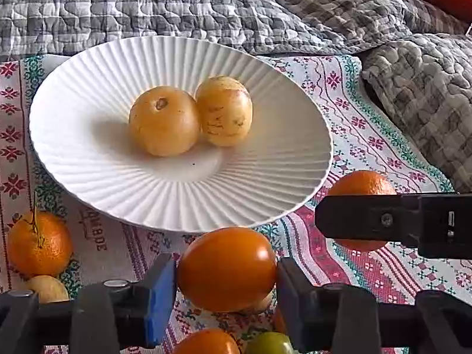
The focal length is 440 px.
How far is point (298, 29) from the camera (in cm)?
45.5
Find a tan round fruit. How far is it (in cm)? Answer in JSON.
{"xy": [164, 115], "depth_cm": 29.6}
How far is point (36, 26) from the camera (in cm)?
36.3
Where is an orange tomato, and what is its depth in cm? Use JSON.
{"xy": [226, 270], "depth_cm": 14.5}
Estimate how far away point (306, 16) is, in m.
0.512
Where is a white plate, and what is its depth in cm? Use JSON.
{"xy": [210, 187], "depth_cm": 29.7}
